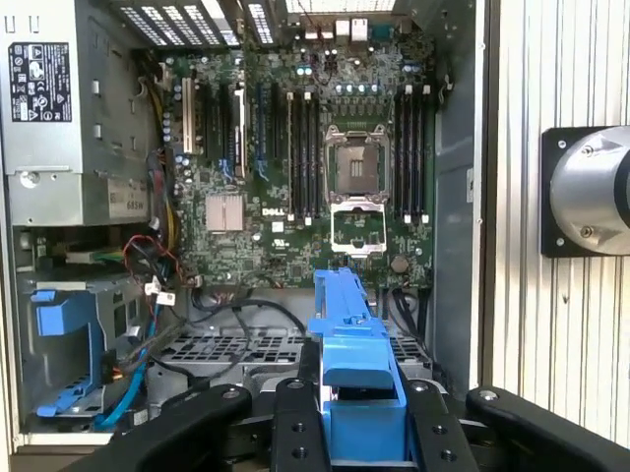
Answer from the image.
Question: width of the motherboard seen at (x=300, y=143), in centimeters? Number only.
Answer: 30.9

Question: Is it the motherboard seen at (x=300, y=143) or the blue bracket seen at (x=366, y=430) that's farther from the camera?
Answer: motherboard

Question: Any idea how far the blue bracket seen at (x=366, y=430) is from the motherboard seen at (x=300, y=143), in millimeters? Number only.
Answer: 397

